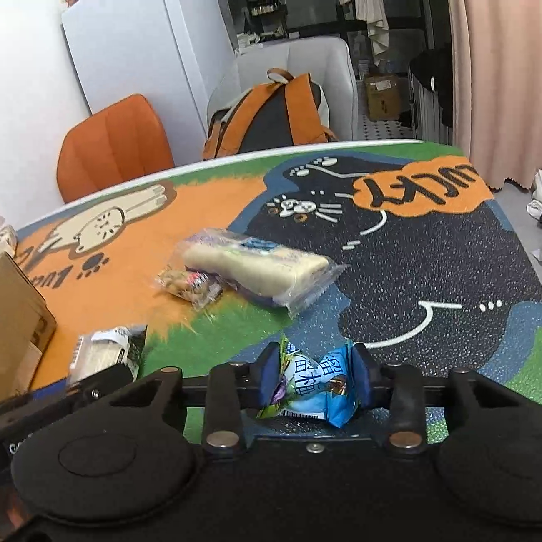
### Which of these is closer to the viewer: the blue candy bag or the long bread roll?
the blue candy bag

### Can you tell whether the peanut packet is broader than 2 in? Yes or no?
no

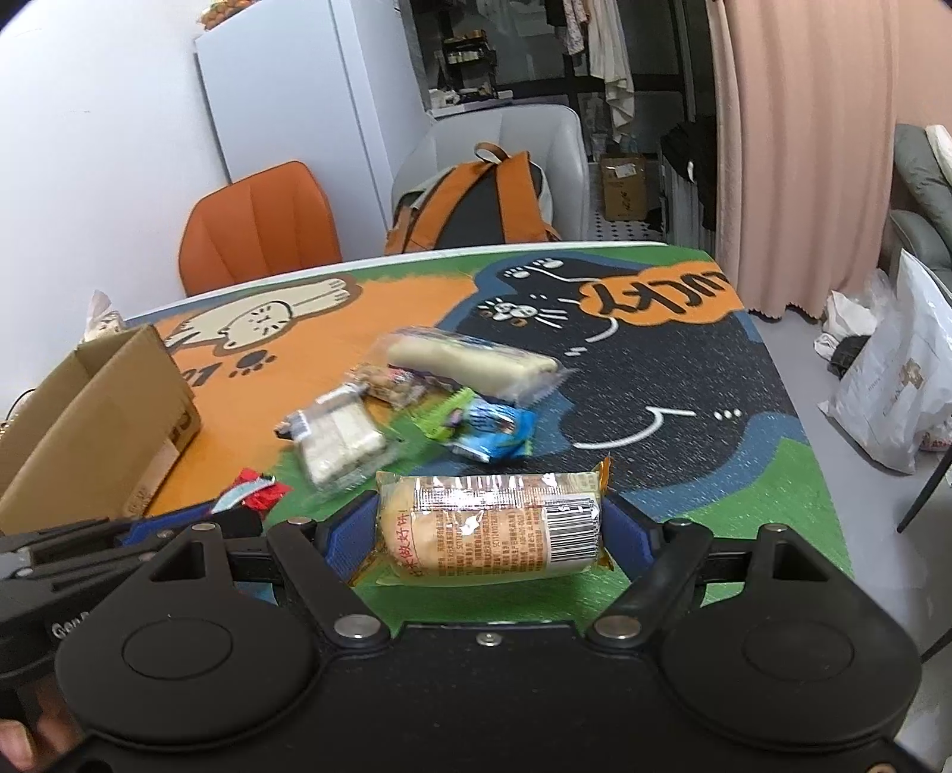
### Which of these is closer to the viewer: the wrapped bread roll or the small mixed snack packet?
the wrapped bread roll

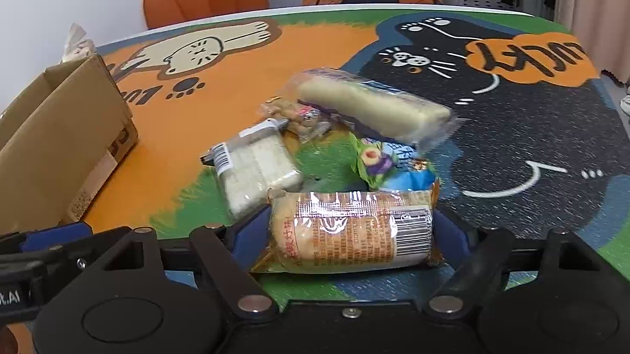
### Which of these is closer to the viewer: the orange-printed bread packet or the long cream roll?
the orange-printed bread packet

